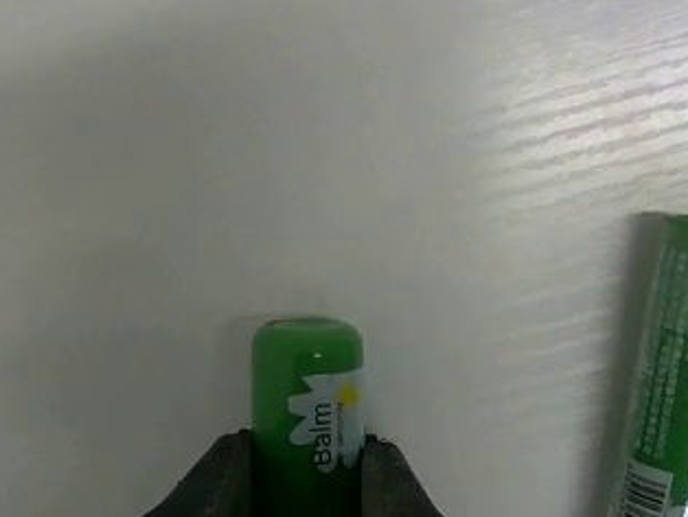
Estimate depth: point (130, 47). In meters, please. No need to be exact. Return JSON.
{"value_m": 0.15}
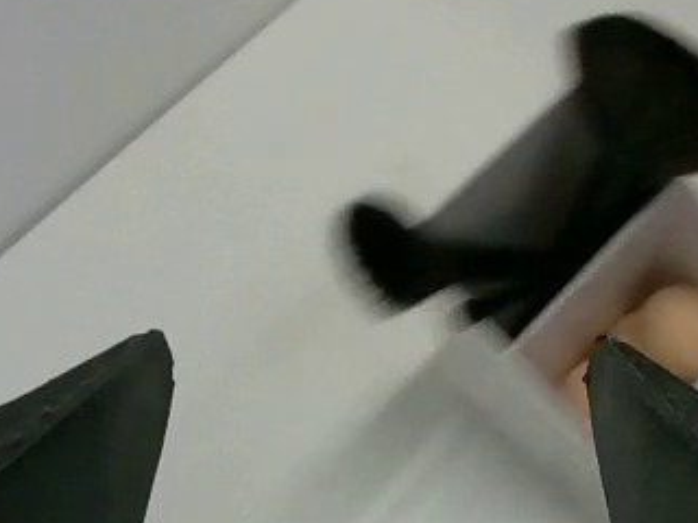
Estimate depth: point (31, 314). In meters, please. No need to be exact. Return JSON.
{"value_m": 0.46}
